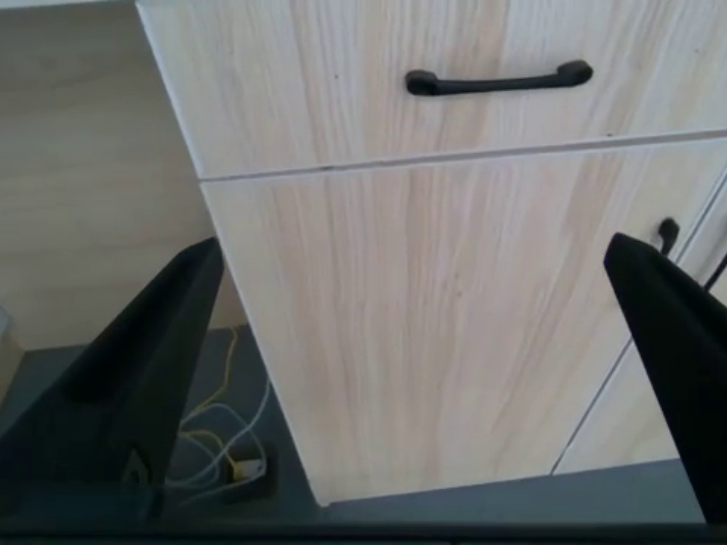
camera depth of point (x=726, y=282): 56.9 centimeters
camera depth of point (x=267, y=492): 111.1 centimeters
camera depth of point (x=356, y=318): 51.1 centimeters
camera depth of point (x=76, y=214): 105.5 centimeters
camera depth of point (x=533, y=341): 60.2 centimeters
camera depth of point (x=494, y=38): 29.9 centimeters
